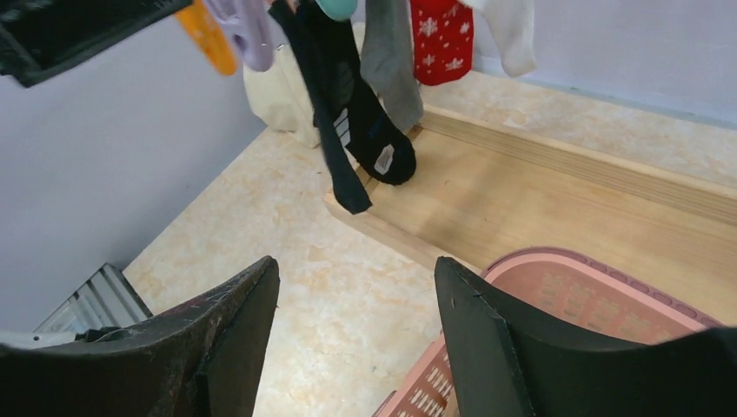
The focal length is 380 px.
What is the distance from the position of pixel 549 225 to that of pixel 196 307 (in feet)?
1.637

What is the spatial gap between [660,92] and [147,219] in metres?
0.926

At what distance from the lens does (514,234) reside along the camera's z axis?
51.0cm

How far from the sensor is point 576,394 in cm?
5.4

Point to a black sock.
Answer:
(361, 130)

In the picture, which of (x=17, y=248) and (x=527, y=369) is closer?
(x=527, y=369)

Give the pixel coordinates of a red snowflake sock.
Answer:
(443,39)

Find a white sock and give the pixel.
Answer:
(513,35)

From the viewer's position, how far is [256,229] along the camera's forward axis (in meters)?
0.661

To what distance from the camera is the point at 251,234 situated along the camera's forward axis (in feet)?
2.161

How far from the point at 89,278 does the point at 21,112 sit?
321 millimetres

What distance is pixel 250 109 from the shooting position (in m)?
0.823

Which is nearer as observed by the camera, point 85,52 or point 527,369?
point 527,369

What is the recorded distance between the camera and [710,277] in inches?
16.25

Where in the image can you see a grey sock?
(391, 69)

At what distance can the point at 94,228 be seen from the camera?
685mm

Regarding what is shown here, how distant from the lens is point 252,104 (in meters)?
0.747

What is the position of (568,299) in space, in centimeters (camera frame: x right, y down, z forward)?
(17.8, 7.8, 33.2)

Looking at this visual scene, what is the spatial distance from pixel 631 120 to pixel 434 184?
1.009 feet

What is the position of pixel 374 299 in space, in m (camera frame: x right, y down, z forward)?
(0.008, 0.123, 0.523)

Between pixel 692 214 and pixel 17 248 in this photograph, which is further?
pixel 17 248
